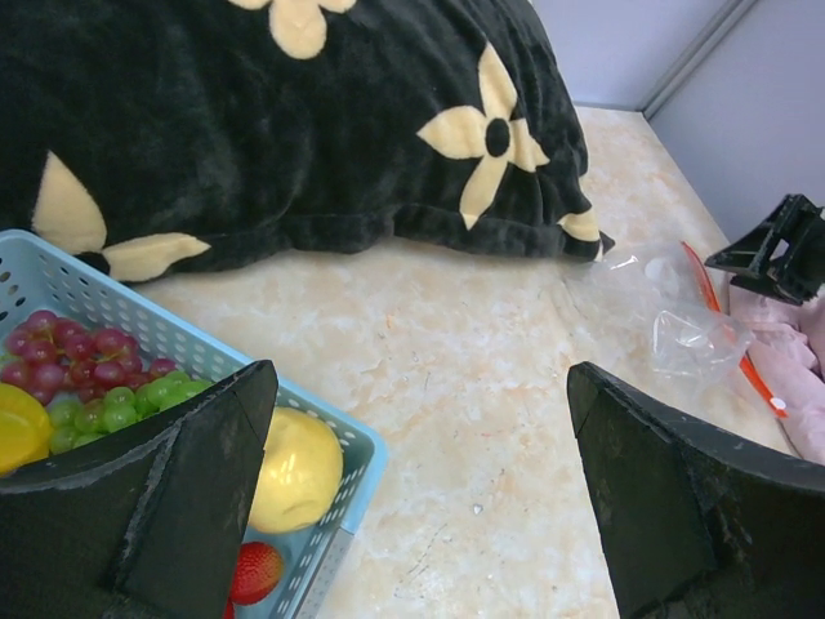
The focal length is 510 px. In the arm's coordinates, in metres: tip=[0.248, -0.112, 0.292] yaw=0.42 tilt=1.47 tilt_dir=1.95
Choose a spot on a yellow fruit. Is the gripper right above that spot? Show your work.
Yellow fruit: at (299, 480)
Going straight down, the gripper lands at: (313, 515)
Error right in the picture ≈ -0.012 m
Error up in the picture ≈ 0.014 m
Picture right, in the arm's axes = (cos(yaw), sin(yaw)) = (cos(0.42), sin(0.42)) = (0.913, 0.408)
Picture up, in the arm's axes = (-sin(yaw), cos(yaw)) = (-0.408, 0.913)
Move = error right × picture right + error up × picture up = -0.012 × (0.913, 0.408) + 0.014 × (-0.408, 0.913) = (-0.017, 0.008) m
New position = tip + move = (0.248, -0.112) + (-0.017, 0.008) = (0.231, -0.104) m
Length of the move = √((-0.017)² + 0.008²) = 0.019 m
Lined up (within 0.02 m)? 0.019 < 0.02, so yes
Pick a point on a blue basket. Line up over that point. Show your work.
Blue basket: at (41, 277)
Going straight down, the gripper lands at: (313, 515)
Error right in the picture ≈ -0.206 m
Error up in the picture ≈ 0.145 m
Picture right, in the arm's axes = (cos(yaw), sin(yaw)) = (cos(0.42), sin(0.42)) = (0.913, 0.408)
Picture up, in the arm's axes = (-sin(yaw), cos(yaw)) = (-0.408, 0.913)
Move = error right × picture right + error up × picture up = -0.206 × (0.913, 0.408) + 0.145 × (-0.408, 0.913) = (-0.247, 0.048) m
New position = tip + move = (0.248, -0.112) + (-0.247, 0.048) = (0.001, -0.064) m
Length of the move = √((-0.247)² + 0.048²) = 0.252 m
Lined up before moving (within 0.02 m)? 0.252 ≥ 0.02, so no
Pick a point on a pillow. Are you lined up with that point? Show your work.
Pillow: at (182, 134)
Going straight down, the gripper lands at: (313, 515)
Error right in the picture ≈ -0.129 m
Error up in the picture ≈ 0.223 m
Picture right, in the arm's axes = (cos(yaw), sin(yaw)) = (cos(0.42), sin(0.42)) = (0.913, 0.408)
Picture up, in the arm's axes = (-sin(yaw), cos(yaw)) = (-0.408, 0.913)
Move = error right × picture right + error up × picture up = -0.129 × (0.913, 0.408) + 0.223 × (-0.408, 0.913) = (-0.209, 0.151) m
New position = tip + move = (0.248, -0.112) + (-0.209, 0.151) = (0.039, 0.039) m
Length of the move = √((-0.209)² + 0.151²) = 0.258 m
Lined up (within 0.02 m)? 0.258 ≥ 0.02, so no
